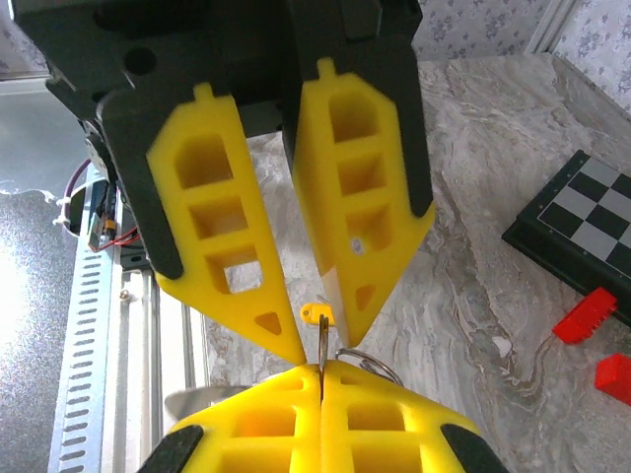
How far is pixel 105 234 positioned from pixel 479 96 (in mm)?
612

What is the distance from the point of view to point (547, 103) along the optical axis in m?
0.65

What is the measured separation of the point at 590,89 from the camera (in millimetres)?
689

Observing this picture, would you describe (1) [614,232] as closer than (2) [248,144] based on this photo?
Yes

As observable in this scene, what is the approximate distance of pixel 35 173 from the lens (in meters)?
0.49

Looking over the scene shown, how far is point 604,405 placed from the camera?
0.36m

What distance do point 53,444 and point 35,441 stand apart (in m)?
0.01

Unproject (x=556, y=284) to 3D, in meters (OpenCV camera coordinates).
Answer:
(0.276, 0.054, 0.439)

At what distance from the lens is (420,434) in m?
0.06

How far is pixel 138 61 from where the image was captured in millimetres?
80

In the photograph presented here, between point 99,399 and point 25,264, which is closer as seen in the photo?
point 99,399

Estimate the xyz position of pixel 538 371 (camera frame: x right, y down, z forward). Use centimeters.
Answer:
(21.9, 13.3, 37.7)

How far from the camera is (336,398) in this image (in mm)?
73

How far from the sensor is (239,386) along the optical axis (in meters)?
0.35

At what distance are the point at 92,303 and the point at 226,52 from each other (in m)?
0.38

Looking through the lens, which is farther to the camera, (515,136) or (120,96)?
(515,136)

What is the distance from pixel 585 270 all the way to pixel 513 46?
59.5cm
